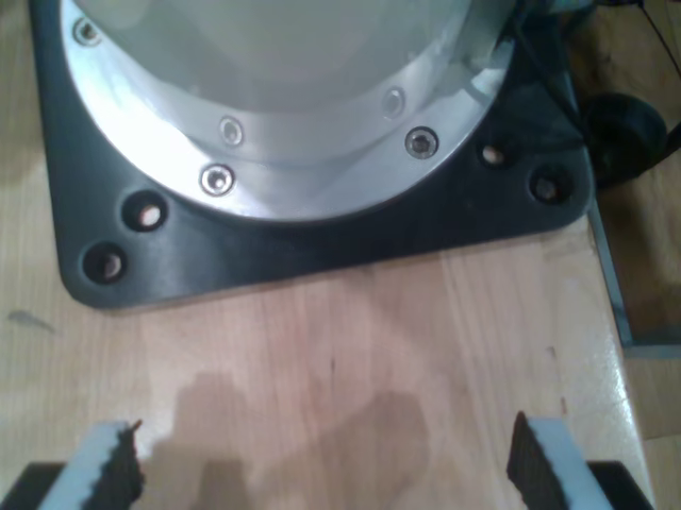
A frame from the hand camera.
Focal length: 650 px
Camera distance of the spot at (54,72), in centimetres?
Close to 18.1 centimetres.

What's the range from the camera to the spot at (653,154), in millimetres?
169 millimetres from the camera.

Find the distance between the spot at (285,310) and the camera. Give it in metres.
About 0.178 metres from the camera.

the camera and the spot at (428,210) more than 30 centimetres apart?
No

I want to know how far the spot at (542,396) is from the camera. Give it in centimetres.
Somewhere near 17.3 centimetres.

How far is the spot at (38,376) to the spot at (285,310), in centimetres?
6.9 centimetres

